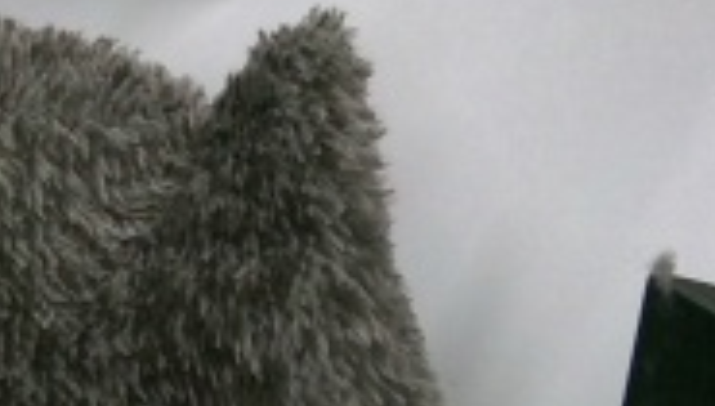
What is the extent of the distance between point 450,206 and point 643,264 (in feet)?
0.12

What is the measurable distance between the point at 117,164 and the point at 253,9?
0.07m

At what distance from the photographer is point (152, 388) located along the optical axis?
113 millimetres

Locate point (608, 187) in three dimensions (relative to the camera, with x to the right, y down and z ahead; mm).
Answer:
(49, -3, 180)

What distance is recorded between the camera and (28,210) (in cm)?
12.4

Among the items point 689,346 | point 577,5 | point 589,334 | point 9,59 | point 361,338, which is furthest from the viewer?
point 577,5

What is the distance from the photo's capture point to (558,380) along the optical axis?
0.528ft

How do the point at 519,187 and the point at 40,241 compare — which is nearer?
the point at 40,241

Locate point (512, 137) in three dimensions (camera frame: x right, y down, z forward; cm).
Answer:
(3.0, -1.3, 18.2)

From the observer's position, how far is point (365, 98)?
0.13 m

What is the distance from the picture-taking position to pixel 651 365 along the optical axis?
0.10m

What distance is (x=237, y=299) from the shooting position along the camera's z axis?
115mm

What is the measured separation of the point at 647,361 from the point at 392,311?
33 mm

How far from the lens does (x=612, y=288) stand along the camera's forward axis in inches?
6.73

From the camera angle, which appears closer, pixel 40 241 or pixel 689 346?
pixel 689 346

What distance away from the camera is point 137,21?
181 millimetres

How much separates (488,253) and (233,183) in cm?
6.2

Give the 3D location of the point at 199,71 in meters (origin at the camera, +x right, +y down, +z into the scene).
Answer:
(-0.034, -0.028, 0.178)

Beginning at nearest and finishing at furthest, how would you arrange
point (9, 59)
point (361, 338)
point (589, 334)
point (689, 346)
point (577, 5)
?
1. point (689, 346)
2. point (361, 338)
3. point (9, 59)
4. point (589, 334)
5. point (577, 5)

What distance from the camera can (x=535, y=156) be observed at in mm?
181

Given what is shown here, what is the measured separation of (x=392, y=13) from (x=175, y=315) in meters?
0.10

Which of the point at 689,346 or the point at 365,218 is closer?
the point at 689,346
